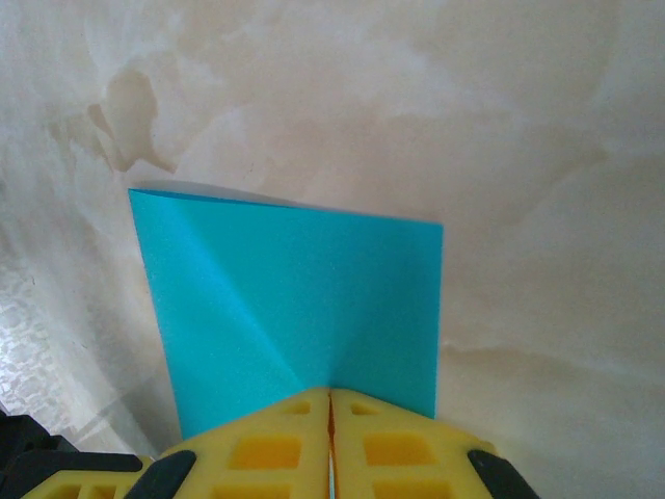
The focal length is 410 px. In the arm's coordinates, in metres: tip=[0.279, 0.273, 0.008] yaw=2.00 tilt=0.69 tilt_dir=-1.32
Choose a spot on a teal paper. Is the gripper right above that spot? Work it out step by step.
Teal paper: pixel (281, 301)
Going straight down, the gripper lands at: (335, 408)
Offset right in the image ~ -0.014 m
Offset up in the image ~ 0.023 m
Image right, in the arm's axes = (cos(yaw), sin(yaw)) = (cos(2.00), sin(2.00)) = (-0.416, 0.909)
Image up, in the arm's axes = (-sin(yaw), cos(yaw)) = (-0.909, -0.416)
Move = offset right * image right + offset up * image up = -0.014 * (-0.416, 0.909) + 0.023 * (-0.909, -0.416) = (-0.015, -0.022) m
Goal = tip + move = (0.279, 0.273) + (-0.015, -0.022) = (0.264, 0.251) m
Distance to move = sqrt((-0.015)**2 + (-0.022)**2) = 0.027 m
Lined up (within 0.02 m)? 0.027 >= 0.02, so no
